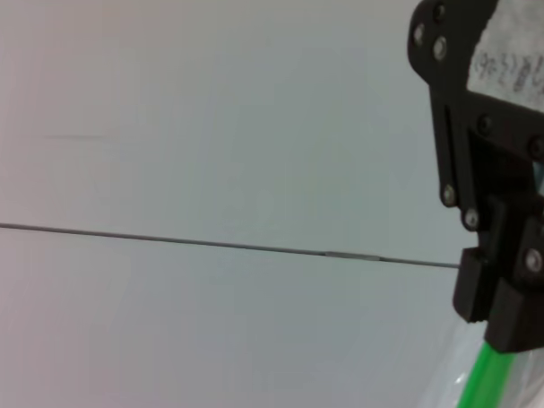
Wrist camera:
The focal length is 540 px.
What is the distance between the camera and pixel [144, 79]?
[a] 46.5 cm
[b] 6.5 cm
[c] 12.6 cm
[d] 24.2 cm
[a] 46.5 cm
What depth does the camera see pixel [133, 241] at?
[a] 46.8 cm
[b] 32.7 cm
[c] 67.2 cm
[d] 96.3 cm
[a] 46.8 cm
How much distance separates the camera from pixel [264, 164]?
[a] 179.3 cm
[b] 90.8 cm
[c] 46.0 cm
[c] 46.0 cm
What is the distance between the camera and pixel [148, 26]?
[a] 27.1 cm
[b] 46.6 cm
[b] 46.6 cm
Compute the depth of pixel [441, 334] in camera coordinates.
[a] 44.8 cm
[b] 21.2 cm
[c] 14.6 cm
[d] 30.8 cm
[a] 44.8 cm
